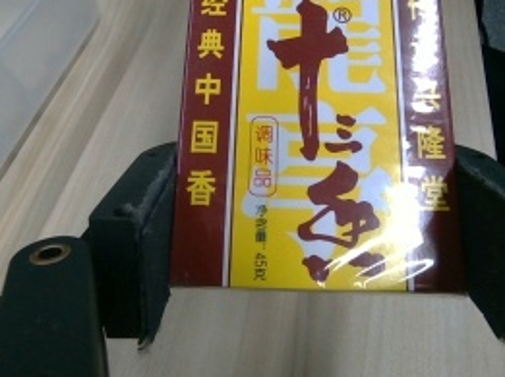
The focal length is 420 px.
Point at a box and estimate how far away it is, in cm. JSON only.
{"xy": [316, 207], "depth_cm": 8.6}
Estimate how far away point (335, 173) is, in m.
0.088
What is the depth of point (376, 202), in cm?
8.6
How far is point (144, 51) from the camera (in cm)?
23.7
